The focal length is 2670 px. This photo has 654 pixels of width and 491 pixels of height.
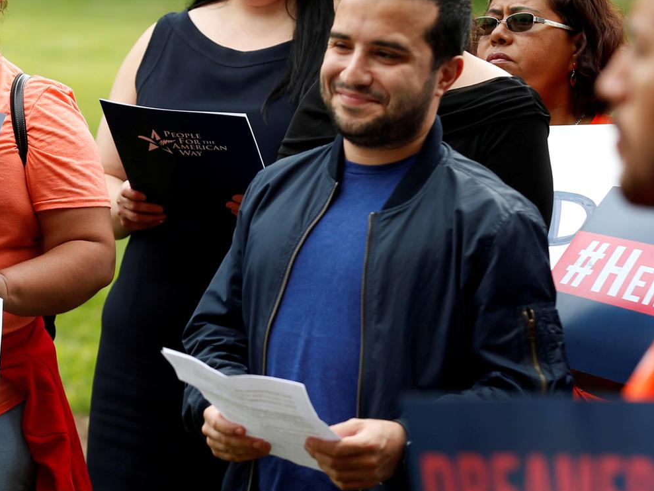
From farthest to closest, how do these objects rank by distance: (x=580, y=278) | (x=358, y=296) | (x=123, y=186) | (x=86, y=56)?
1. (x=86, y=56)
2. (x=123, y=186)
3. (x=580, y=278)
4. (x=358, y=296)

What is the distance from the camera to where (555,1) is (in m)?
8.11

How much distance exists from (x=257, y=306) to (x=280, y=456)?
14.7 inches

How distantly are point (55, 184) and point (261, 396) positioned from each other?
6.66 ft

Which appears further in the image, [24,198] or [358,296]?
[24,198]

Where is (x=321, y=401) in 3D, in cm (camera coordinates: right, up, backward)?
(-1, -32, -548)

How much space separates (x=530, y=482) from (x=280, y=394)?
161 centimetres

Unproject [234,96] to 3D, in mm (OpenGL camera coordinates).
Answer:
(-268, 432, -7727)

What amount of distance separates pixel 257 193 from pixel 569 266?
3.21 ft

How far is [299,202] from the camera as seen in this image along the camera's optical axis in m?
5.79

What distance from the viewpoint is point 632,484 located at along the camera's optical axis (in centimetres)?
314

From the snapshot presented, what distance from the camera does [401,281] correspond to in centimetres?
533

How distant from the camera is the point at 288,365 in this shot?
18.3 ft

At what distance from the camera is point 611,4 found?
331 inches

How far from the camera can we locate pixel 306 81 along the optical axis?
7500 mm

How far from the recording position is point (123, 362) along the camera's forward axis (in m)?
7.82

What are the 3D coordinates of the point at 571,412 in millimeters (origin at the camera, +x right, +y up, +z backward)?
(284, -194, -3117)

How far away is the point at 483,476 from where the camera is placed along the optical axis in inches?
124

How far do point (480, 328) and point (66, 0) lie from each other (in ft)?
164

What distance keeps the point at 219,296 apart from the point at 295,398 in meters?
1.44

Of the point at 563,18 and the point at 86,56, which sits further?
the point at 86,56

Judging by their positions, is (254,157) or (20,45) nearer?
(254,157)

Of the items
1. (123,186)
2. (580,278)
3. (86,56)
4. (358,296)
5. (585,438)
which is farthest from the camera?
(86,56)
